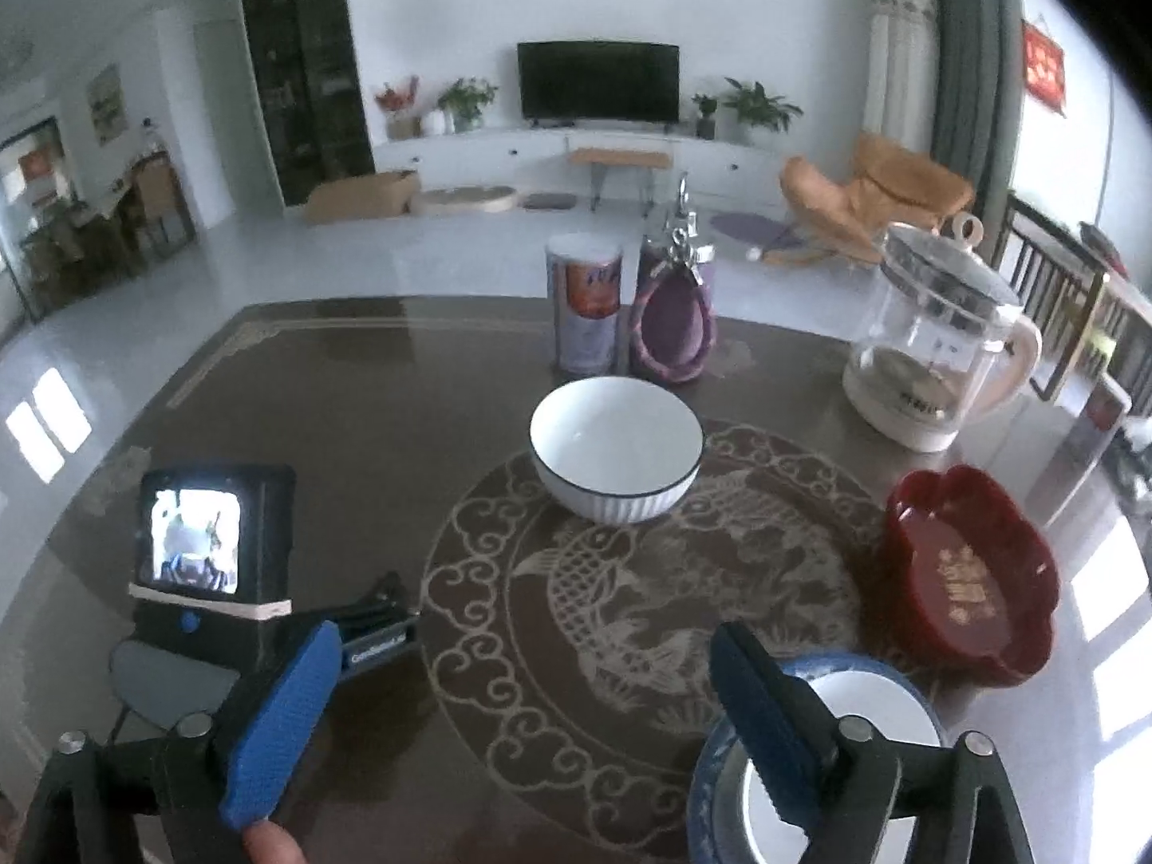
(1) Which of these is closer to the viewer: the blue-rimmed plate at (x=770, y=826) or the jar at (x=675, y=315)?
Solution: The blue-rimmed plate
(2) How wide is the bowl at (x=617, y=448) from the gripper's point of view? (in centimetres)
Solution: 11 centimetres
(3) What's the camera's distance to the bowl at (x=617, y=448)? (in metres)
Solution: 0.35 metres
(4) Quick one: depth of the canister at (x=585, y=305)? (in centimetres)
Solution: 39 centimetres
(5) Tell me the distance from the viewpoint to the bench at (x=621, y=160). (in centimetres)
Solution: 204 centimetres
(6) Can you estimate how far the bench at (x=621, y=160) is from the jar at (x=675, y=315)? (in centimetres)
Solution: 227 centimetres
